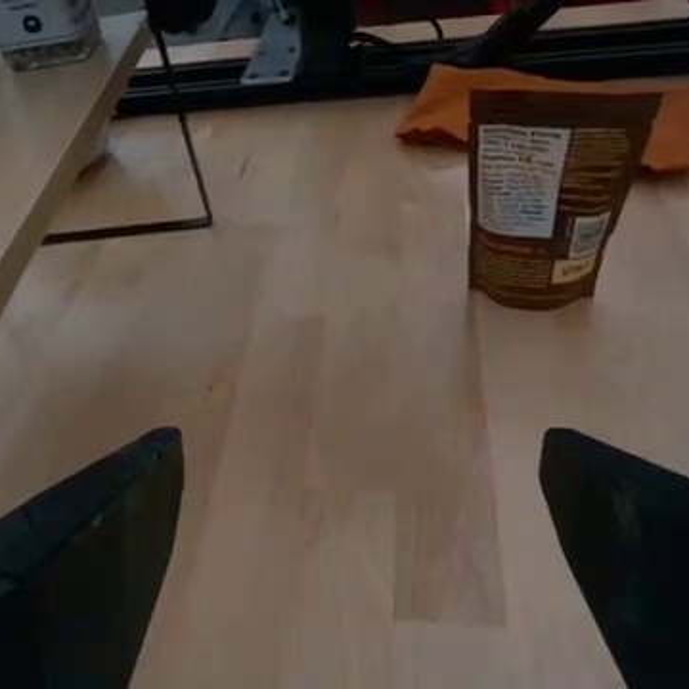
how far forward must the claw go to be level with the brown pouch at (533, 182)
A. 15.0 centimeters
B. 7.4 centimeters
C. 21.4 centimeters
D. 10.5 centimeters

C

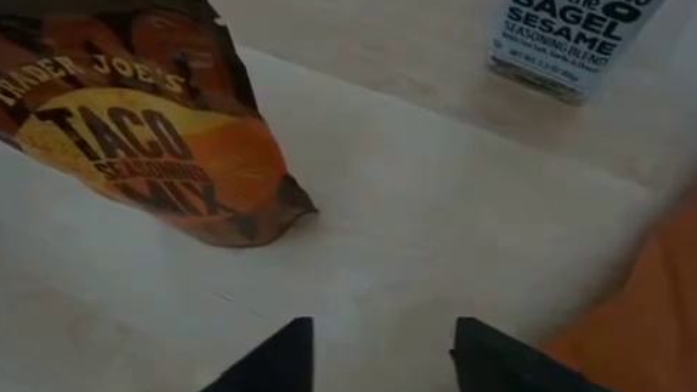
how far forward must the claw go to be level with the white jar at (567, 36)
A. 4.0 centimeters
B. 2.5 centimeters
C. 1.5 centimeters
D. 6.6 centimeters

D

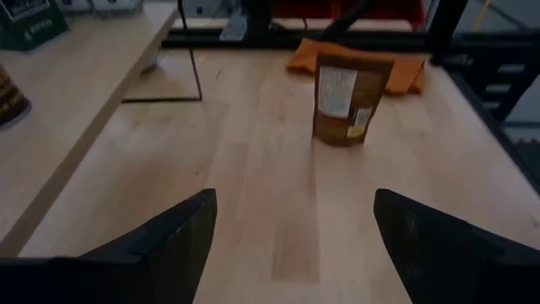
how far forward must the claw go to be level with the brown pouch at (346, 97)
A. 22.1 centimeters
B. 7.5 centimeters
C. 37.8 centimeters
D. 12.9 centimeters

A

